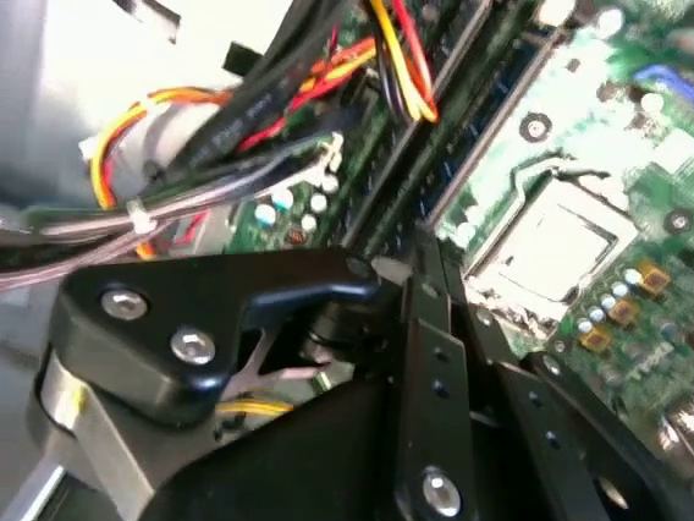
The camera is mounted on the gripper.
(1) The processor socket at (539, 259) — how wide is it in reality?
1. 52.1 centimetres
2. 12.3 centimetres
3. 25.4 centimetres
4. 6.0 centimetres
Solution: 4. 6.0 centimetres
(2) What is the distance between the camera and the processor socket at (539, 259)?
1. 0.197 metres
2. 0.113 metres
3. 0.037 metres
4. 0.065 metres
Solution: 1. 0.197 metres
